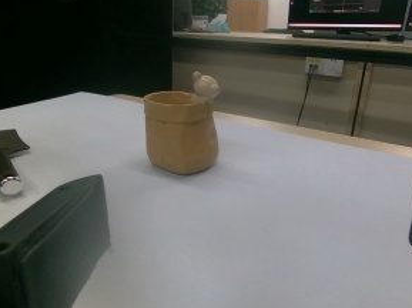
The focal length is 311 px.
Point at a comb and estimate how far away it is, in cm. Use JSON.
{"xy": [2, 160], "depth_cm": 32.7}
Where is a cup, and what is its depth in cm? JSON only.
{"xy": [181, 131], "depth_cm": 32.3}
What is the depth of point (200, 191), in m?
0.313
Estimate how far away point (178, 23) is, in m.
1.898
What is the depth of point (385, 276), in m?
0.213
